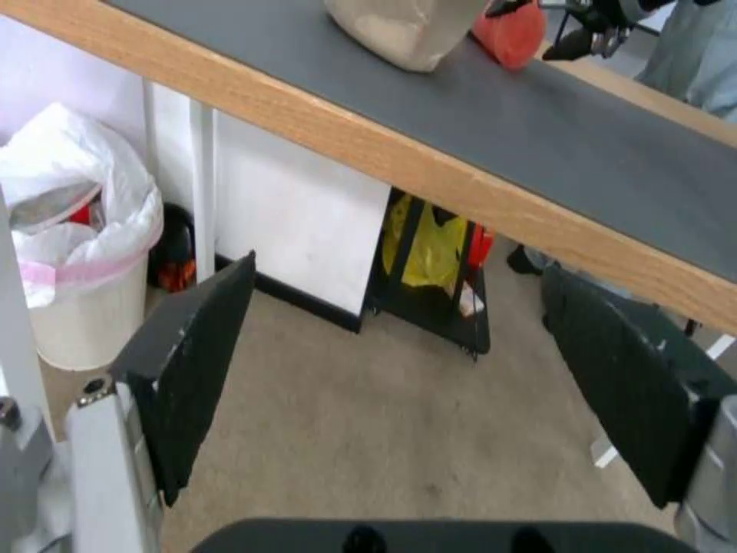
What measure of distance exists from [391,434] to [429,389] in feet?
0.620

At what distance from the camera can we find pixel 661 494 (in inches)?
3.18

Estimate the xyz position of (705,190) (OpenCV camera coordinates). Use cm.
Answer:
(29.3, -5.8, 32.2)

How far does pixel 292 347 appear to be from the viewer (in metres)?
1.136

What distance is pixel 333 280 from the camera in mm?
1187

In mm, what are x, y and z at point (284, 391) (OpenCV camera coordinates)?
(-227, 230, 1042)

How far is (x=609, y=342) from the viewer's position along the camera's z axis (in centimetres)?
9.3

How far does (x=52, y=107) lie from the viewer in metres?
0.807

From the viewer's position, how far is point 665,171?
32.7cm

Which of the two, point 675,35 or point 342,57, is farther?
point 675,35

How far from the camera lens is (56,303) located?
2.429ft

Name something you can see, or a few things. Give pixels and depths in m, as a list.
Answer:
- cup [510,35]: 0.398 m
- bowl [402,31]: 0.267 m

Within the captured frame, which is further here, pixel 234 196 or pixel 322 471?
pixel 234 196

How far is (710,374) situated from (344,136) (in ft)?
0.594

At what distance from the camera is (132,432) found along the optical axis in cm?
7.5

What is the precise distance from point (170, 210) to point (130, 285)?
309mm

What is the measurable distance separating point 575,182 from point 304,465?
84.1cm
